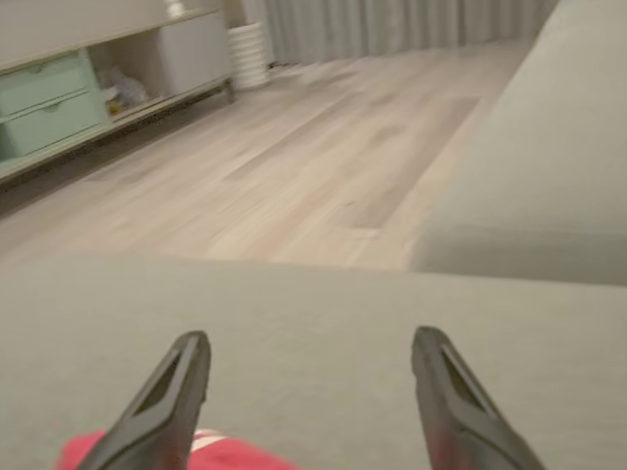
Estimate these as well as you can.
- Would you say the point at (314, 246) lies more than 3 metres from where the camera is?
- no
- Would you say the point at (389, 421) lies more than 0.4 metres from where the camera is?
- no
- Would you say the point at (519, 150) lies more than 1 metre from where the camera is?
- no
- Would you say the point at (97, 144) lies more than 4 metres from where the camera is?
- no
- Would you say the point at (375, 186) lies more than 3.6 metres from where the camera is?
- no
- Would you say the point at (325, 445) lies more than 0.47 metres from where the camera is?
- no
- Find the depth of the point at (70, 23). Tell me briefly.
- Roughly 2.49 metres.
